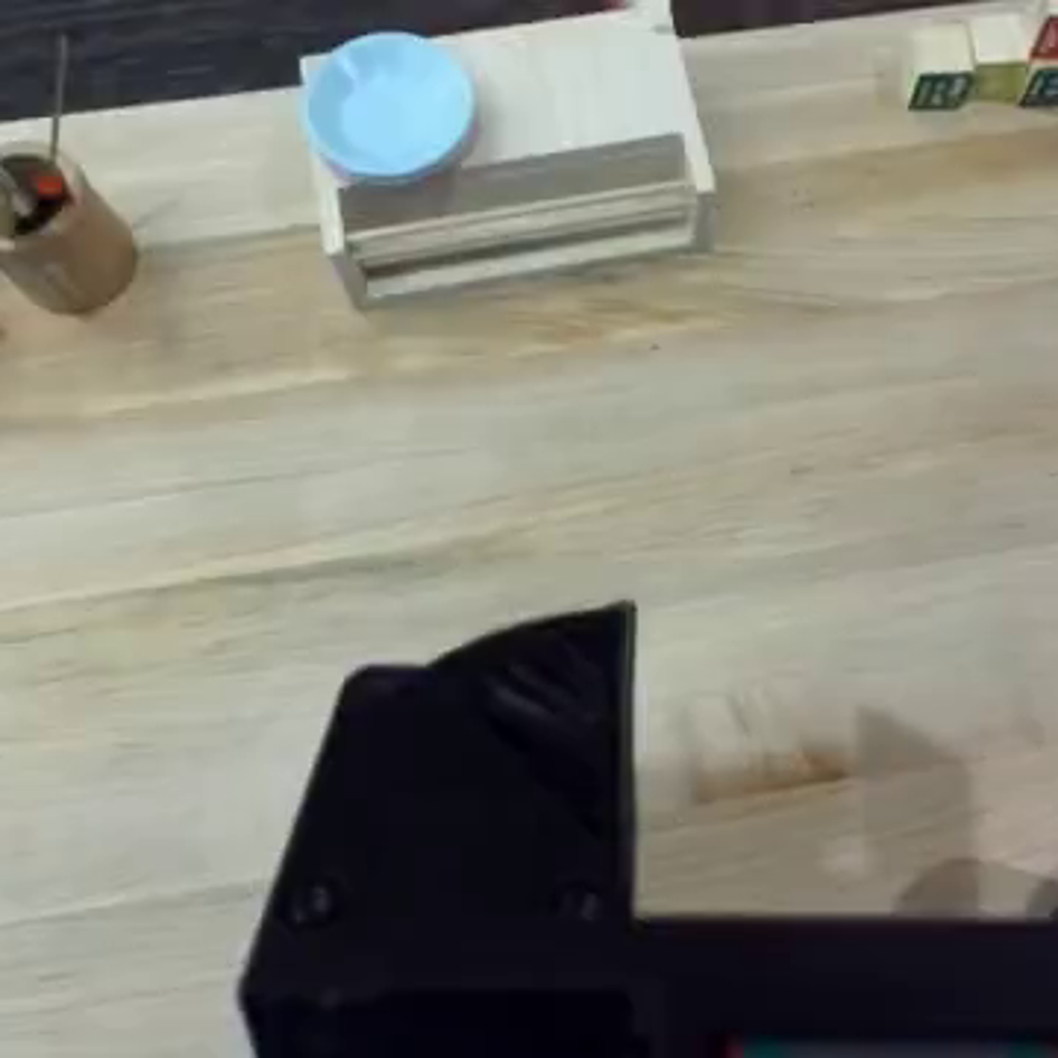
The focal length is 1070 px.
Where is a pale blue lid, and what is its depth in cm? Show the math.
Location: (386, 110)
Edge pixels: (304, 108), (477, 108)
Size in the image = 477 - 304 = 173 px
True size ≈ 8.1 cm
Depth = focal length · true size / size in the image = 1070 · 8.1 / 173 = 50.1 cm
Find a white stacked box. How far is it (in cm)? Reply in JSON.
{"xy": [509, 180], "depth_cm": 51.4}
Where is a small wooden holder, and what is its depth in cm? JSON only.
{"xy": [48, 239], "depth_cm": 49.0}
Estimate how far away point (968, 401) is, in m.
0.532
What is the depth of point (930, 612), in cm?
49.9
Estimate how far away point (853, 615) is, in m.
0.498
